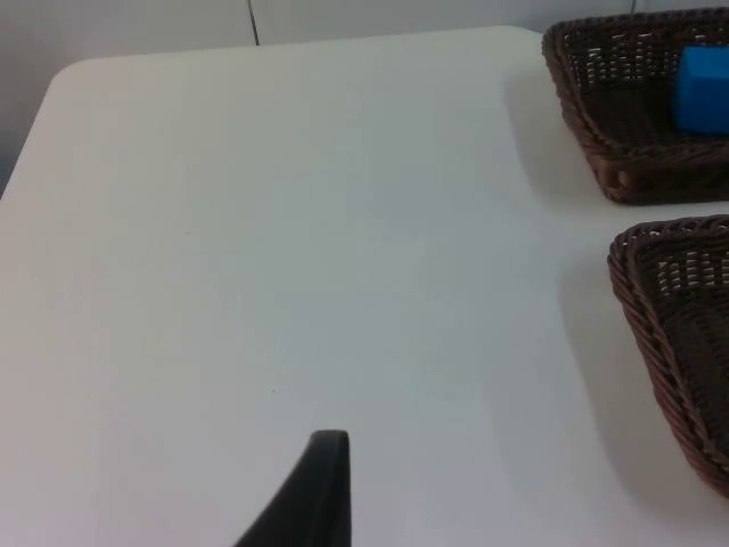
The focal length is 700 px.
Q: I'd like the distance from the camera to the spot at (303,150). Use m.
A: Roughly 0.630 m
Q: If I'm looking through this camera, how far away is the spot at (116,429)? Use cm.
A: Roughly 45.5 cm
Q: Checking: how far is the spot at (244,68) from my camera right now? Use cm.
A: Roughly 72.1 cm
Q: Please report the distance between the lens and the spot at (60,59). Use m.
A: Roughly 0.747 m
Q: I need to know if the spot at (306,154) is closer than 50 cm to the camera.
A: No
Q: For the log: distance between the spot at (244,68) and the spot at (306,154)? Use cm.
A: Roughly 15.9 cm
